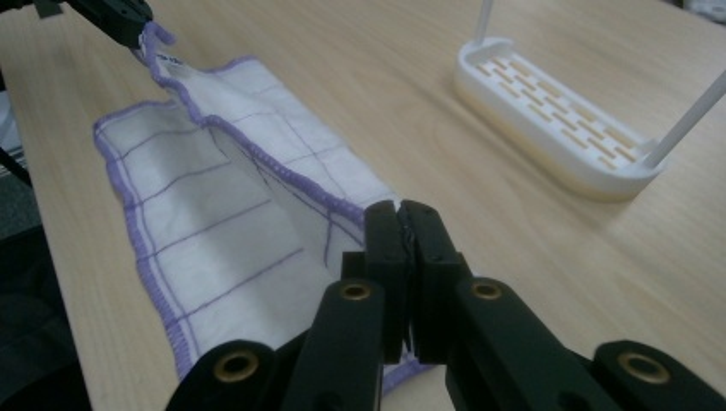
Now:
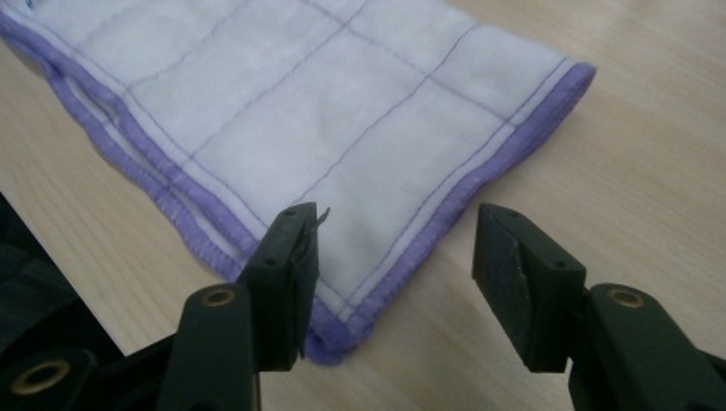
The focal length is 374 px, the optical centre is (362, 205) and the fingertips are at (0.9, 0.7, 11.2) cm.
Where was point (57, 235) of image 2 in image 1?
[87, 337]
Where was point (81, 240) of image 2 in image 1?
[103, 345]
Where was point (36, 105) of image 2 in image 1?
[109, 225]
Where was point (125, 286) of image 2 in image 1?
[122, 394]
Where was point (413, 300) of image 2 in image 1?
out of view
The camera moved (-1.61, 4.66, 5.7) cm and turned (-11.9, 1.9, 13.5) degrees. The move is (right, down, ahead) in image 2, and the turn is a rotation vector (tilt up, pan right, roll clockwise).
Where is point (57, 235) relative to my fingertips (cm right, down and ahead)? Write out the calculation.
In image 1: (87, 337)
Lens distortion: small
With the camera's turn undone = (87, 337) rotated by (11.9, -1.9, -13.5) degrees = (115, 315)
Disparity in y = 315 - 235 = 80 px
Pixels from centre = 315 - 205 = 110 px
Depth = (focal length · move down - pixels from centre · move ahead) / disparity = (374 · 4.66 - 110 · 5.7) / 80 = (1742.84 - 627) / 80 = 1115.84 / 80 = 13.9 cm
Right of the camera ≈ -11.5 cm
Down from the camera ≈ 1.1 cm
From the fingertips = (right, down, depth) - fingertips = (-11.5, 1.1, 13.9) - (0.9, 0.7, 11.2) = (-12.4, 0.4, 2.7) cm
If I closed now, would that point be between the fingertips? no
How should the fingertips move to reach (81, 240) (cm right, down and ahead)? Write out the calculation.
In image 1: (103, 345)
Lens distortion: small
With the camera's turn undone = (103, 345) rotated by (11.9, -1.9, -13.5) degrees = (132, 318)
Disparity in y = 318 - 240 = 78 px
Pixels from centre = 318 - 205 = 113 px
Depth = (focal length · move down - pixels from centre · move ahead) / disparity = (374 · 4.66 - 113 · 5.7) / 78 = (1742.84 - 644.1) / 78 = 1098.74 / 78 = 14.1 cm
Right of the camera = (x - centre x) · depth / focal length = (81 - 362) · 14.1 / 374 = -10.6 cm
Down from the camera = (y - centre y) · depth / focal length = (240 - 205) · 14.1 / 374 = 1.3 cm
From the fingertips = (right, down, depth) - fingertips = (-10.6, 1.3, 14.1) - (0.9, 0.7, 11.2) = (-11.5, 0.6, 2.9) cm
If I closed now, would that point be between the fingertips? no
